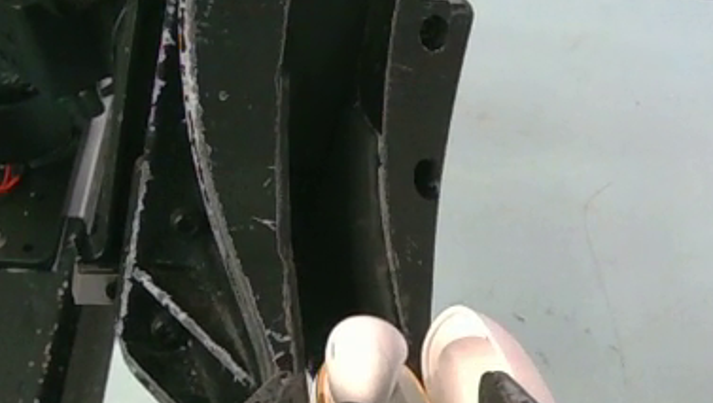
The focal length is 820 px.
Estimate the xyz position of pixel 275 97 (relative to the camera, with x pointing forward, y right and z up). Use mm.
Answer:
(171, -16, 21)

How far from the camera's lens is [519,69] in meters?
0.663

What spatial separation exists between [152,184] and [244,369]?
0.047 meters

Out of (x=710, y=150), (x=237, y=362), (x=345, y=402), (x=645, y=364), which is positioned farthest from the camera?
(x=710, y=150)

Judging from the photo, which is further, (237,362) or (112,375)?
(112,375)

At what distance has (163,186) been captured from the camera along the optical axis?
186 mm

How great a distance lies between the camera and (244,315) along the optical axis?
164mm

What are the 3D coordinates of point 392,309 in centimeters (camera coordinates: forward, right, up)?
(17.7, 0.8, -2.4)

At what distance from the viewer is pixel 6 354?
468 millimetres

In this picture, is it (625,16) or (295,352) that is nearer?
(295,352)

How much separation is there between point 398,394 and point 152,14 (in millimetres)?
97

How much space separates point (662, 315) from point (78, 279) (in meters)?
0.420

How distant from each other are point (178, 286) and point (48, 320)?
0.333m

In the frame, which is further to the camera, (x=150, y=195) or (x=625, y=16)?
(x=625, y=16)

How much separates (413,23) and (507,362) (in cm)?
7.9

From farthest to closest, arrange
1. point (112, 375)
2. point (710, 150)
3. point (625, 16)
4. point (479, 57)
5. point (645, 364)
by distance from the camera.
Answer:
point (625, 16) > point (479, 57) > point (710, 150) > point (645, 364) > point (112, 375)

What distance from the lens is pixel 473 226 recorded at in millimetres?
557

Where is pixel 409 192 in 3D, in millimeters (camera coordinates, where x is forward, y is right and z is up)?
(186, 12, 2)

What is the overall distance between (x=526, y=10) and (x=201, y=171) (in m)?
0.595

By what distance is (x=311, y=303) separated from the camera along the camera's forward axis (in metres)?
0.206

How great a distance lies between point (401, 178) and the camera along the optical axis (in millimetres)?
186

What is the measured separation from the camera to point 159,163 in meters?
0.184

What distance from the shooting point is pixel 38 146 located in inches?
20.92
